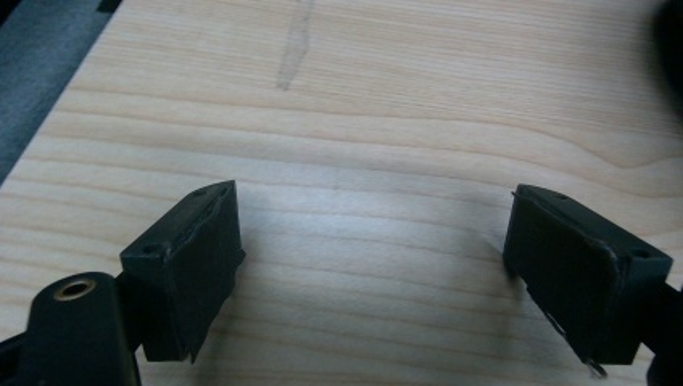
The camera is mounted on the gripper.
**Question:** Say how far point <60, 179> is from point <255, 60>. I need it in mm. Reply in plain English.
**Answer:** It's about 80 millimeters.

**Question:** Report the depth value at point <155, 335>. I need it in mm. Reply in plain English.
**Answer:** 62 millimeters.

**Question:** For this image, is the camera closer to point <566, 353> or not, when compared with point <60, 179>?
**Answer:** yes

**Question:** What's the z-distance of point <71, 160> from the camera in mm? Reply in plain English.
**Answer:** That's 117 millimeters.

